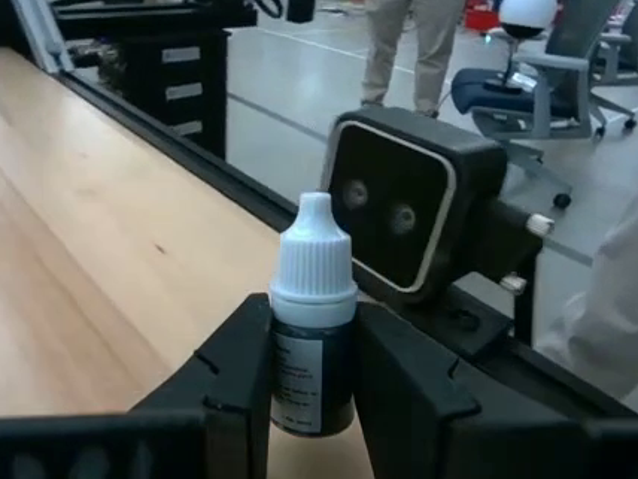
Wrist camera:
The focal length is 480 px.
The depth at the small dark dropper bottle @ [312, 352] is 0.092 m.
Going straight from pixel [272, 146] to the small dark dropper bottle @ [312, 352] covers 2.205 m.
distance from pixel [337, 109] to pixel [193, 324] is roughly 2.730 m
